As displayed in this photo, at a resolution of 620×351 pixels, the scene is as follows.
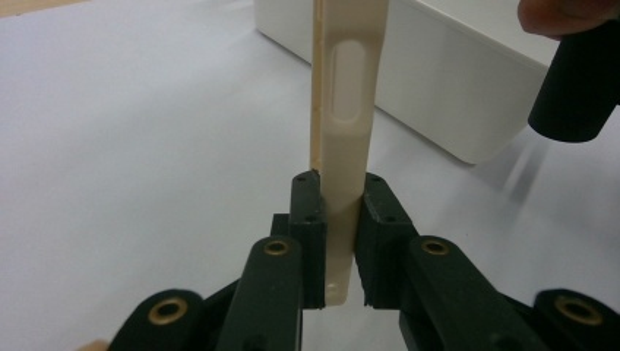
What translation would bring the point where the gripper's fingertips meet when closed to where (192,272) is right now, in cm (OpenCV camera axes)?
(-7.4, 4.6, 6.0)

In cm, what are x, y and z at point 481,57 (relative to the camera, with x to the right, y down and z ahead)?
(11.1, -7.6, 20.3)

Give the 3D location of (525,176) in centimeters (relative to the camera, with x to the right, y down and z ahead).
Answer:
(18.5, 0.0, 27.0)

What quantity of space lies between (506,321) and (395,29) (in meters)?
0.223

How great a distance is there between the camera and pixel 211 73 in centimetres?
28.2

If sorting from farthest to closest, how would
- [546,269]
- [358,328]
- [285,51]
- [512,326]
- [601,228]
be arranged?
[285,51]
[601,228]
[546,269]
[358,328]
[512,326]

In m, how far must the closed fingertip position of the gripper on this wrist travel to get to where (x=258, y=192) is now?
0.110

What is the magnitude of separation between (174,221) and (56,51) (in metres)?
0.201

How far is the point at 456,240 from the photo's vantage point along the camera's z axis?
0.217 metres

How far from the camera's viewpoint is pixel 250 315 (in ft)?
0.173

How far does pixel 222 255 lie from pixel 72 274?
0.075m

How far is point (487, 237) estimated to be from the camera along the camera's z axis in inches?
8.81

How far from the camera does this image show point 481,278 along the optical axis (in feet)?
0.199

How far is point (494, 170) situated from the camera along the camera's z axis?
268 millimetres

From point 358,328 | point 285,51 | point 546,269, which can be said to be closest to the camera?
point 358,328

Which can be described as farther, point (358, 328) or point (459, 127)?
point (459, 127)

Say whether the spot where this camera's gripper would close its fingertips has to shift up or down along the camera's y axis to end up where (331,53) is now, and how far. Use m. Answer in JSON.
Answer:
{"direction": "up", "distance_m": 0.034}

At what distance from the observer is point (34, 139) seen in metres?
0.208

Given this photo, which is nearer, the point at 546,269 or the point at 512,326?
the point at 512,326

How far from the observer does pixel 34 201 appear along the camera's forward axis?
18.3cm

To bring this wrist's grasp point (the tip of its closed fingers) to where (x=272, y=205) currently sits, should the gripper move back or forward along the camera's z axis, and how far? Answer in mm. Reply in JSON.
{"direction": "forward", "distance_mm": 96}

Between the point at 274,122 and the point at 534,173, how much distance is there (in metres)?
0.229

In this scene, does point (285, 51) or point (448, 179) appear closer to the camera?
point (448, 179)

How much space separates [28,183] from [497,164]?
0.342 metres

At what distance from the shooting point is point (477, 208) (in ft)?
0.783

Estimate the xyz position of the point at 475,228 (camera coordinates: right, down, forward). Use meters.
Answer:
(0.119, 0.038, 0.227)

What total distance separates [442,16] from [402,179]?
11.4cm
